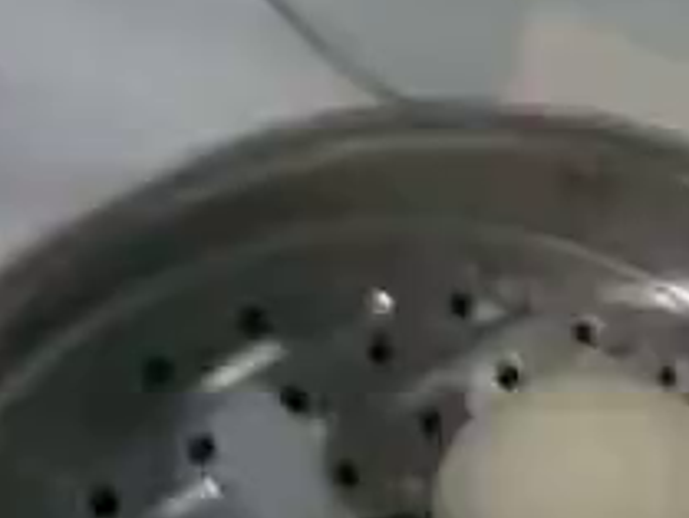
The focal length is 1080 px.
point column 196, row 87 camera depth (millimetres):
448
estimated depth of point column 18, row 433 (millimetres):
261
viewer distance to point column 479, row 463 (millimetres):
208
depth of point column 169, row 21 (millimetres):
453
